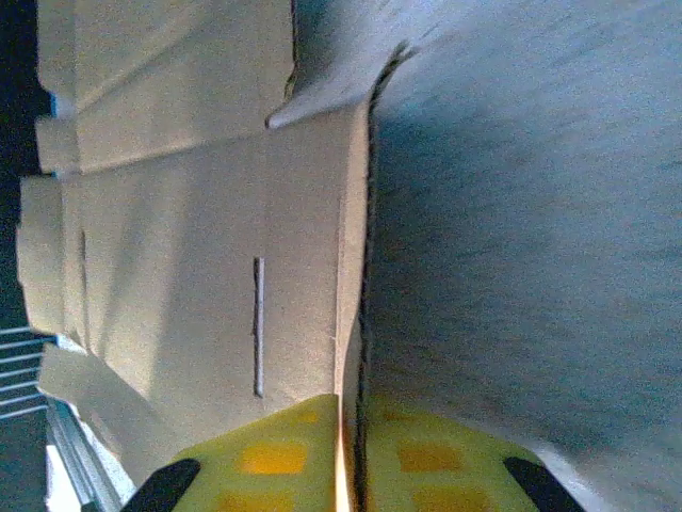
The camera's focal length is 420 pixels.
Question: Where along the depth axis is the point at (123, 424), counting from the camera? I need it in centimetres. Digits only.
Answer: 29.7

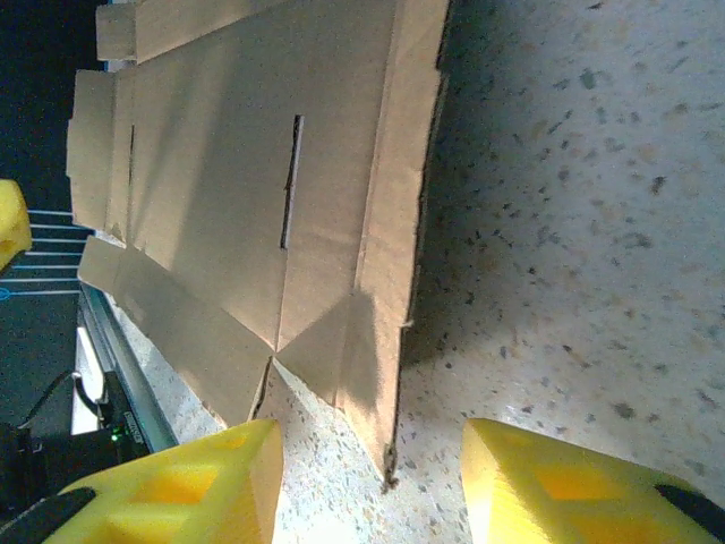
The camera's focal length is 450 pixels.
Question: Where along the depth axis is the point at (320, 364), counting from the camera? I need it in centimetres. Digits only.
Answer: 17.8

